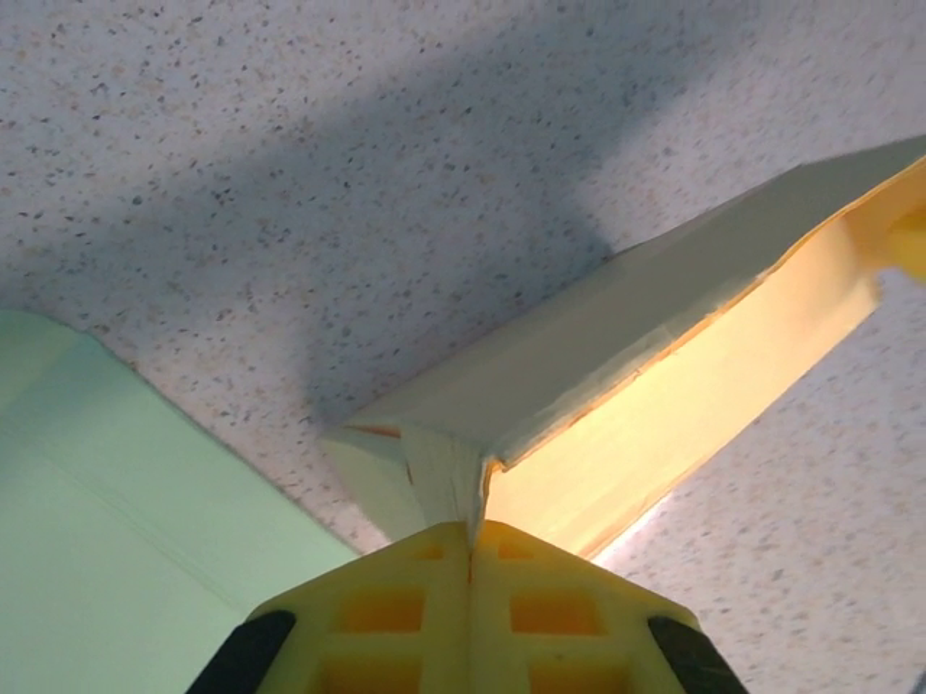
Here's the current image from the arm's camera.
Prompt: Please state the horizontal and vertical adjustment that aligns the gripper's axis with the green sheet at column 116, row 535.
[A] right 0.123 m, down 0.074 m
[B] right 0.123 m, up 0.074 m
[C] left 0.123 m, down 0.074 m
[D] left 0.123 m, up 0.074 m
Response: C

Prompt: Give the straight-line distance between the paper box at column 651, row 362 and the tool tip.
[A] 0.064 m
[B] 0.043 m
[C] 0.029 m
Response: B

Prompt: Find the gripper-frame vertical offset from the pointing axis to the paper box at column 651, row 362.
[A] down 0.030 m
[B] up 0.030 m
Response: B

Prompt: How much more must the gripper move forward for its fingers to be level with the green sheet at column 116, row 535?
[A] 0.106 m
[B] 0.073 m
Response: B

